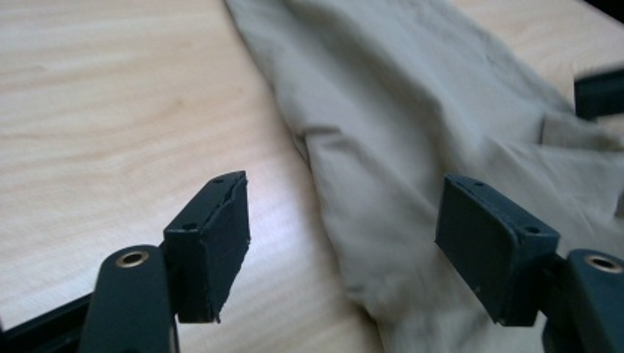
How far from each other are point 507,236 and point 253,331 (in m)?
0.116

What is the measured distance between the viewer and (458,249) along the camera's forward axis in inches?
3.51

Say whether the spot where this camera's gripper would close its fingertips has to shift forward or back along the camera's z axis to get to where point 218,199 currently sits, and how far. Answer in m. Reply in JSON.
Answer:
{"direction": "back", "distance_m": 0.039}

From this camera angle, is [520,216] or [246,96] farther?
[246,96]

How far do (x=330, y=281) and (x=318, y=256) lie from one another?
0.014 meters

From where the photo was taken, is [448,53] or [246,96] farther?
[448,53]

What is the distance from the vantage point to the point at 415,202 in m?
0.181

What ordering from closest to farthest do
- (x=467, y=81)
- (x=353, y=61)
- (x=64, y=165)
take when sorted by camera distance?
1. (x=64, y=165)
2. (x=353, y=61)
3. (x=467, y=81)

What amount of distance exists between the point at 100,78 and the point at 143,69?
1.10 inches

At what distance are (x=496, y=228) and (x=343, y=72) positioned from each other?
0.194 meters

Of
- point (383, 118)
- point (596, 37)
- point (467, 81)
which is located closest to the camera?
point (383, 118)

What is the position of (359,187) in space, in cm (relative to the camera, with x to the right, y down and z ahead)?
(2.7, 0.6, 18.4)

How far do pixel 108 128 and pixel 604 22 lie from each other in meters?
0.574

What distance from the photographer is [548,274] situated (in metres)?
0.067

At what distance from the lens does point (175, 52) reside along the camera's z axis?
0.246m

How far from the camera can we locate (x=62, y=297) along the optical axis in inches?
5.50

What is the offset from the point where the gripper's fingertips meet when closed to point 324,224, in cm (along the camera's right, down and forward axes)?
(-0.3, 1.9, 6.6)

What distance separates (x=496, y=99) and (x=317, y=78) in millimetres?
158

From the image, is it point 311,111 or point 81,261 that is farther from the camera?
point 311,111

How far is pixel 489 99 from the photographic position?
10.64 inches

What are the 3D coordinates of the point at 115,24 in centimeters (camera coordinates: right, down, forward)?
(-15.8, -12.2, 25.4)

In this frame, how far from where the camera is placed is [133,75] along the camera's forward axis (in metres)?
0.224

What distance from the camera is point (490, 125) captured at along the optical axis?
252mm

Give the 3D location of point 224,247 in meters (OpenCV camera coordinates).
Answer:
(-0.020, 0.016, 0.073)

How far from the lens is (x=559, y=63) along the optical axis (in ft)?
1.089

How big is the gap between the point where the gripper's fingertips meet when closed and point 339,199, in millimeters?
68

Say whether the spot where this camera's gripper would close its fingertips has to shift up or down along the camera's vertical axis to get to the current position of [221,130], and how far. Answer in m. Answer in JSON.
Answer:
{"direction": "up", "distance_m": 0.038}
